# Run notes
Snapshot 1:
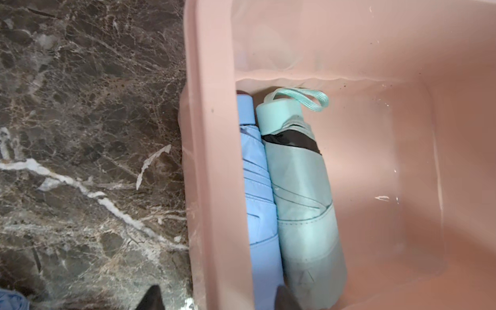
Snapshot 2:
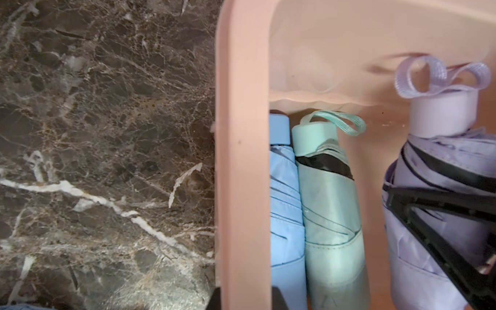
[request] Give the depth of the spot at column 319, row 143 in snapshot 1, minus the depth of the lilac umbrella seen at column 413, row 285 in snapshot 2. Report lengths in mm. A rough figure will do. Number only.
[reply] 123
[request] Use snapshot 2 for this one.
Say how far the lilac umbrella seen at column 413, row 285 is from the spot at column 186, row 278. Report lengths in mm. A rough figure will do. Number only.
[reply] 162
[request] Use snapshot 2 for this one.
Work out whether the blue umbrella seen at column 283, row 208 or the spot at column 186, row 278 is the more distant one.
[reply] spot at column 186, row 278
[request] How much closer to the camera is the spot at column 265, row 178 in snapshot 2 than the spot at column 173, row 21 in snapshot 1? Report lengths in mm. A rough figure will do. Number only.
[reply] 144
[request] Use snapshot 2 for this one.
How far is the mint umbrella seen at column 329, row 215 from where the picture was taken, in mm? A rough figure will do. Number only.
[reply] 174
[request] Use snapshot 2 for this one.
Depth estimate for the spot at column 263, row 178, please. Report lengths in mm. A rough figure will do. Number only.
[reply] 76
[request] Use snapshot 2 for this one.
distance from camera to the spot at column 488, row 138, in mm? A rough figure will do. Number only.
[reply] 132
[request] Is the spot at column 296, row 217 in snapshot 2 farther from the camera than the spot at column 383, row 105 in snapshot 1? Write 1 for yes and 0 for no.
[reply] 0
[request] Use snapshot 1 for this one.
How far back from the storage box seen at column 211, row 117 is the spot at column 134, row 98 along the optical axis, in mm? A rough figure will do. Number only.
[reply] 125
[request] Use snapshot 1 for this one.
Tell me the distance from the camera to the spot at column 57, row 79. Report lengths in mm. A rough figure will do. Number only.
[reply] 181
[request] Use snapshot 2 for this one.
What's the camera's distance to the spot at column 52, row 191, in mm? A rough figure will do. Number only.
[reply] 173
